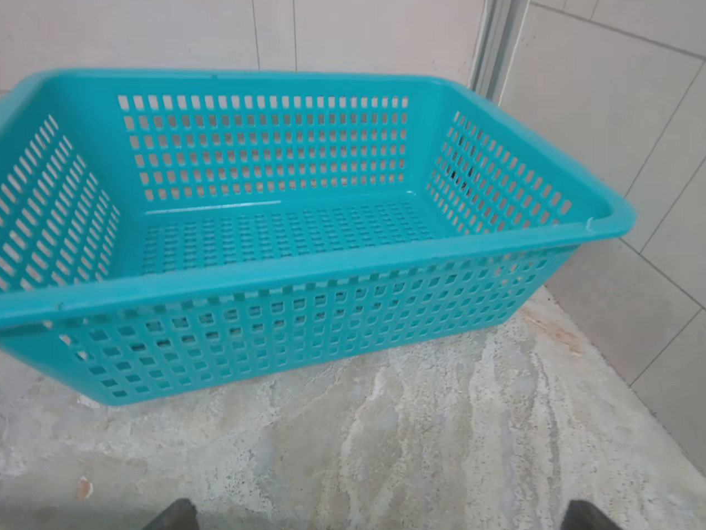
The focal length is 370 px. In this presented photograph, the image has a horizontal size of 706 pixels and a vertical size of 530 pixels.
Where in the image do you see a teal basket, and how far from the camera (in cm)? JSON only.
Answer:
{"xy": [267, 273], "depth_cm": 15.5}

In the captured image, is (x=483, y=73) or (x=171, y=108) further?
(x=483, y=73)

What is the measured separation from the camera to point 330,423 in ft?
0.717

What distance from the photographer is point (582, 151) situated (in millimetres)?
337

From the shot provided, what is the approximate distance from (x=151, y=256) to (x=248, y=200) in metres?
0.102

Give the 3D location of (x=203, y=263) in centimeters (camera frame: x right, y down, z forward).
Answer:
(-12.3, 0.1, 32.3)

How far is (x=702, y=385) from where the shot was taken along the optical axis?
24.2 cm

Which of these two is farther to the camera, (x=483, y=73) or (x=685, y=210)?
(x=483, y=73)

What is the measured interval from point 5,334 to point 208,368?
0.085 meters

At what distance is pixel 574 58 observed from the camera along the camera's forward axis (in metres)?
0.344

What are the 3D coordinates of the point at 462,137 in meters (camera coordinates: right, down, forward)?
(0.101, -0.106, 0.346)

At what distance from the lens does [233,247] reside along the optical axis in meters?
0.343

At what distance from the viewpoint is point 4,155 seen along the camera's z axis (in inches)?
8.85

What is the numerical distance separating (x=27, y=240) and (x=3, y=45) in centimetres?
22.4

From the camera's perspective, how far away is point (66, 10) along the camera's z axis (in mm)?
344

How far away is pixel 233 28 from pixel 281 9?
0.048 metres

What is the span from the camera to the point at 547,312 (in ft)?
0.985

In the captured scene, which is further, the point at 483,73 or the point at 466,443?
the point at 483,73
